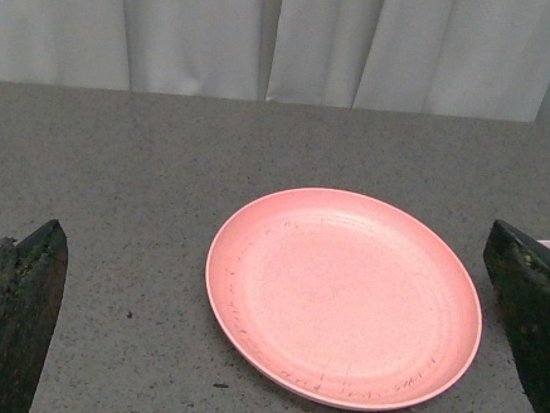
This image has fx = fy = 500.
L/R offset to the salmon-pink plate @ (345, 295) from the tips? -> right by 9.5 centimetres
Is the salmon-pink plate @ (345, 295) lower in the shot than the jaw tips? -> yes
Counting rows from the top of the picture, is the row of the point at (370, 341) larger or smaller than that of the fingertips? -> larger
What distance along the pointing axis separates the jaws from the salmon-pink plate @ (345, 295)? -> approximately 23.2 centimetres
